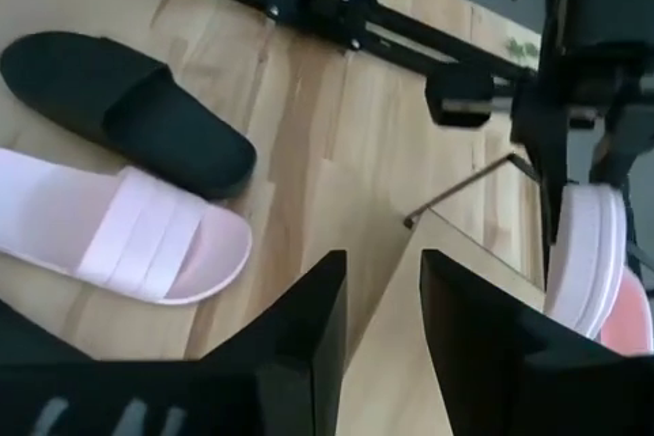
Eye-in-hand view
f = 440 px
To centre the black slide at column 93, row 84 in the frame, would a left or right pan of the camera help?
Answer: left
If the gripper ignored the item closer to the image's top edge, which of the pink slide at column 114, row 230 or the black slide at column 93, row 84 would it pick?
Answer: the pink slide
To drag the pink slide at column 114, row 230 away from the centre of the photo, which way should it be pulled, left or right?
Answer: left
